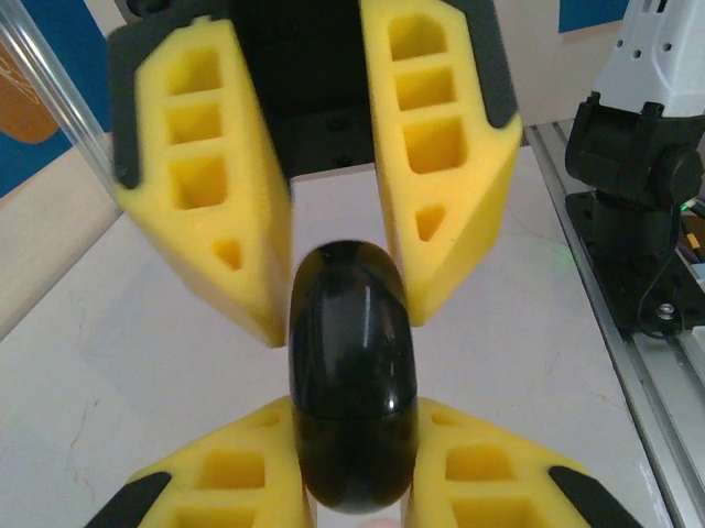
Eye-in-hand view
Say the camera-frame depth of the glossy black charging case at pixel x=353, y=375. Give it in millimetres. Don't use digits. fifty-eight millimetres
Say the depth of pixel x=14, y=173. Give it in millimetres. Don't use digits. six hundred forty-three millimetres
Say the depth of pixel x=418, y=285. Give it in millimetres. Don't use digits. seventy-two millimetres
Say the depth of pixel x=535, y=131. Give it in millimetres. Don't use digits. six hundred forty-one millimetres
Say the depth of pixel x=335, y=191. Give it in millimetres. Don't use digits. six hundred forty-seven millimetres
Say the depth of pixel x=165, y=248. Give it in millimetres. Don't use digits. seventy-six millimetres
